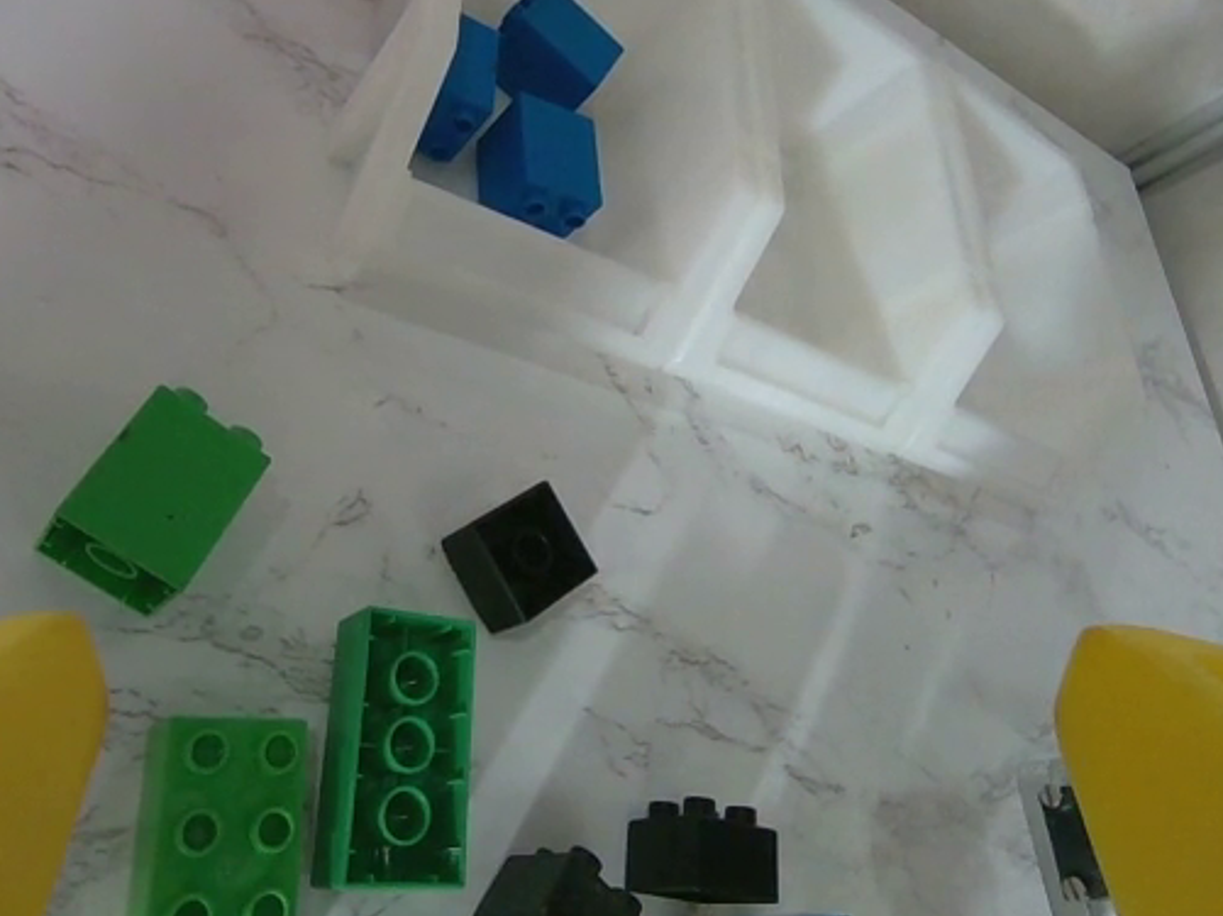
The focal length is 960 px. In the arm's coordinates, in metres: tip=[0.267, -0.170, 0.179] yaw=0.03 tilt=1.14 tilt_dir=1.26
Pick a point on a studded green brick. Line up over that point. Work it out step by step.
Studded green brick: at (223, 804)
Spot straight below the gripper: (167, 787)
Gap right in the picture ≈ 0.012 m
Gap up in the picture ≈ -0.002 m
Picture right, in the arm's axes = (cos(yaw), sin(yaw)) = (cos(0.03), sin(0.03)) = (1.000, 0.030)
Picture up, in the arm's axes = (-sin(yaw), cos(yaw)) = (-0.030, 1.000)
Move = gap right × picture right + gap up × picture up = 0.012 × (1.000, 0.030) + (-0.002) × (-0.030, 1.000) = (0.012, -0.002) m
New position = tip + move = (0.267, -0.170) + (0.012, -0.002) = (0.279, -0.172) m
Distance to move = √(0.012² + (-0.002)²) = 0.012 m
Lined up already (within 0.02 m)? 0.012 < 0.02, so yes
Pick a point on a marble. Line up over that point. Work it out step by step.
Marble: at (81, 8)
Spot straight below the gripper: (167, 787)
Gap right in the picture ≈ -0.068 m
Gap up in the picture ≈ 0.212 m
Picture right, in the arm's axes = (cos(yaw), sin(yaw)) = (cos(0.03), sin(0.03)) = (1.000, 0.030)
Picture up, in the arm's axes = (-sin(yaw), cos(yaw)) = (-0.030, 1.000)
Move = gap right × picture right + gap up × picture up = -0.068 × (1.000, 0.030) + 0.212 × (-0.030, 1.000) = (-0.074, 0.210) m
New position = tip + move = (0.267, -0.170) + (-0.074, 0.210) = (0.193, 0.040) m
Distance to move = √((-0.074)² + 0.210²) = 0.223 m
Lined up already (within 0.02 m)? 0.223 ≥ 0.02, so no
